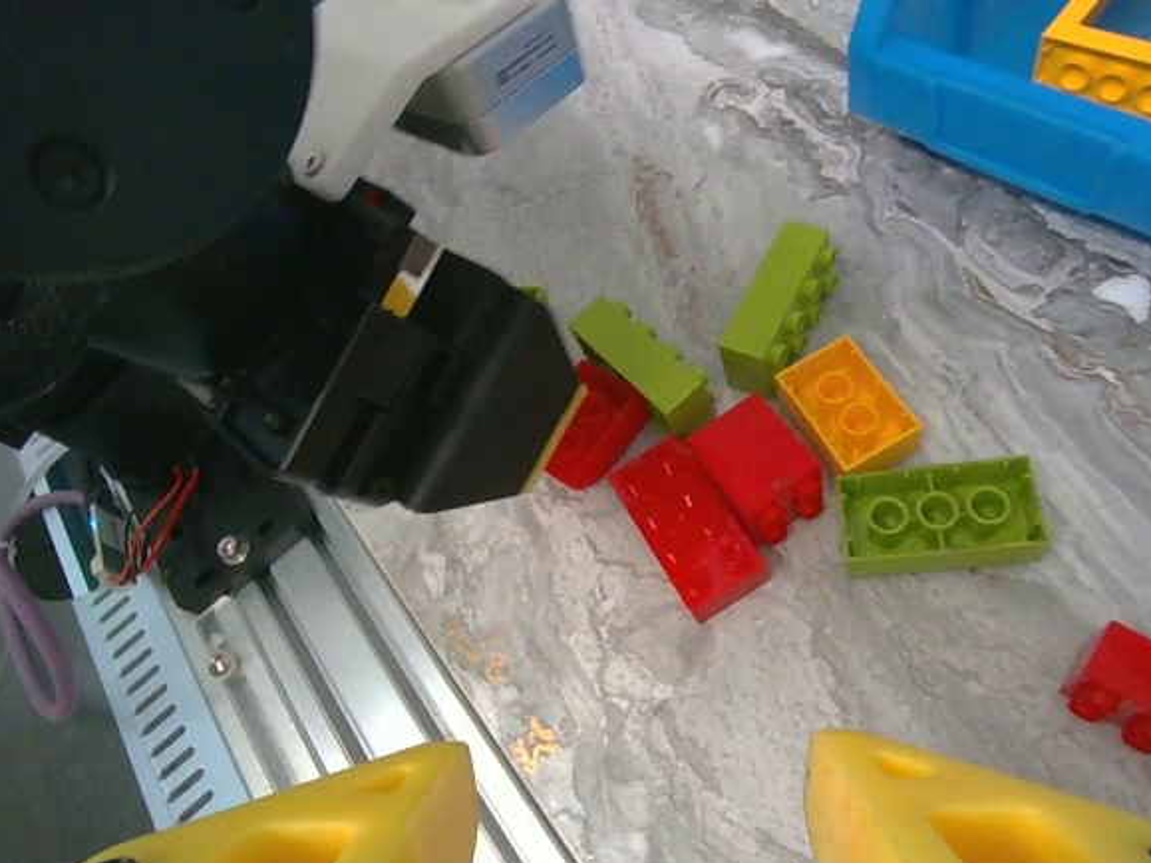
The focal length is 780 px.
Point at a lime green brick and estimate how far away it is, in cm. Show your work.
Position in the image: (762, 339)
Endpoints: (738, 388), (823, 228)
Size in the image = sqrt((823 - 738)^2 + (388 - 228)^2) = 181 px
Actual size: about 7.0 cm
Depth = focal length * actual size / size in the image = 780 * 7.0 / 181 = 30.2 cm
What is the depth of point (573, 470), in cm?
30.0
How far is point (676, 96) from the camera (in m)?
0.40
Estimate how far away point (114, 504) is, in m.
0.38
